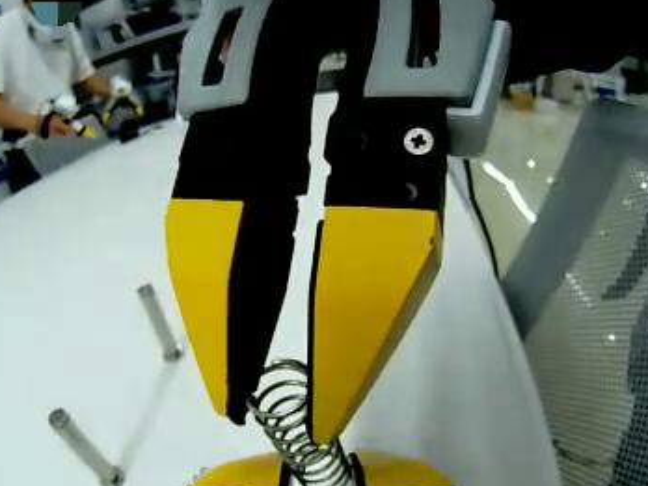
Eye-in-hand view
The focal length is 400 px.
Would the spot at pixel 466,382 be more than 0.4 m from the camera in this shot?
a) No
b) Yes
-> a
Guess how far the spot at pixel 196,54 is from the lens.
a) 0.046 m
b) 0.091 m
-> b
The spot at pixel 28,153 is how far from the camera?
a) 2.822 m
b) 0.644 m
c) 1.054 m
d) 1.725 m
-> c
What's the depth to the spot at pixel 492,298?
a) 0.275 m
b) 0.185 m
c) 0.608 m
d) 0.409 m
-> a
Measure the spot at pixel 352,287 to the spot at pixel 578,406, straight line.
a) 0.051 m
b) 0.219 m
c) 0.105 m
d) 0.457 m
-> b
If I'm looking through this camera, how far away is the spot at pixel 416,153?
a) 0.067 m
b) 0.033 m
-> a
